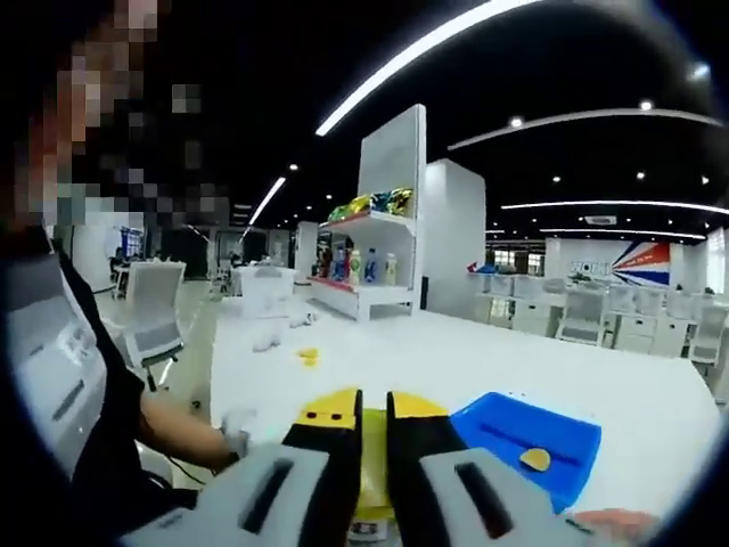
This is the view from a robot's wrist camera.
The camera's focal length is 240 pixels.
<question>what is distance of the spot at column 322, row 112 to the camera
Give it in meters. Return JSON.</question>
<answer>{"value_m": 2.441}</answer>
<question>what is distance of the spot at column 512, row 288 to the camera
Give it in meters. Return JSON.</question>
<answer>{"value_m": 2.351}</answer>
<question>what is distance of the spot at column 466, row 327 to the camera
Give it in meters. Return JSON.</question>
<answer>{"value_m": 1.105}</answer>
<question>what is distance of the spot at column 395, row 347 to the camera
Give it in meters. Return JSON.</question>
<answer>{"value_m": 0.819}</answer>
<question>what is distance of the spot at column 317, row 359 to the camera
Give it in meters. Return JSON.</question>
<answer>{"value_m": 0.668}</answer>
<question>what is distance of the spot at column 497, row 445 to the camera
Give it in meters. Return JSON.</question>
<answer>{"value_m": 0.291}</answer>
